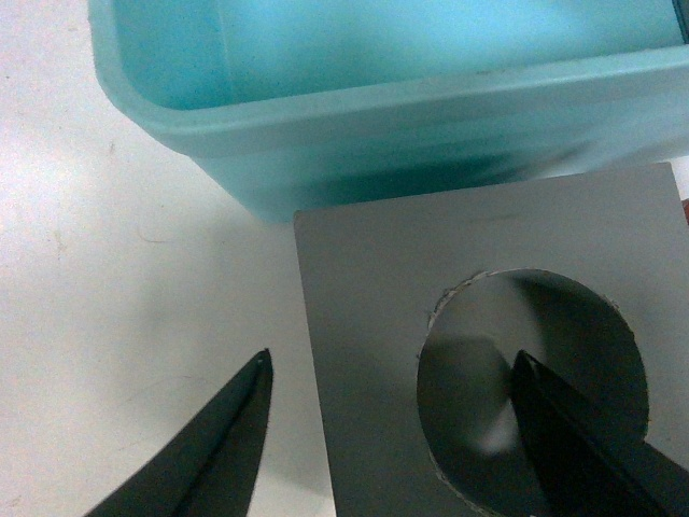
- the surface at (98, 26) distance to camera: 2.7 in
- the surface at (581, 402) observed depth: 3.2 in
- the surface at (519, 451) distance to camera: 3.7 in
- camera-to-surface at (396, 413) distance: 3.3 in
- deeper object, the surface at (167, 361) vs the surface at (361, 485): the surface at (167, 361)
- viewer distance to the surface at (123, 148): 6.8 in
